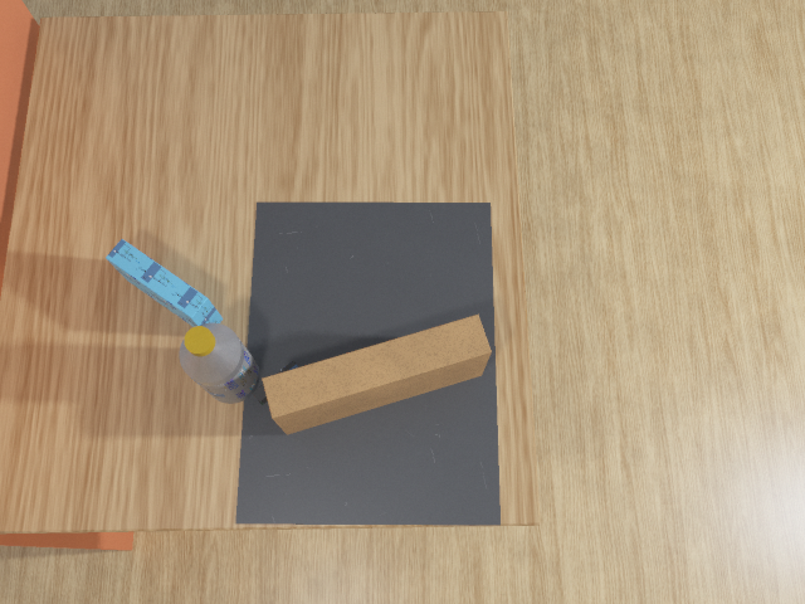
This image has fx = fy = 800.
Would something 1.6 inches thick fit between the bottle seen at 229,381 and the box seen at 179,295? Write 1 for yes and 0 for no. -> 0
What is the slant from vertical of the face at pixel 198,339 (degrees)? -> About 90°.
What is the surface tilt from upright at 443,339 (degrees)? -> About 90°.
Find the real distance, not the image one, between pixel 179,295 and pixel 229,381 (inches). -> About 5.1 inches.
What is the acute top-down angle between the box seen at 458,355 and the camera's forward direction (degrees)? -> About 73°.
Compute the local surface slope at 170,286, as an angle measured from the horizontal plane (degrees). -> About 0°.
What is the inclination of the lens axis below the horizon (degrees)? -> About 72°.
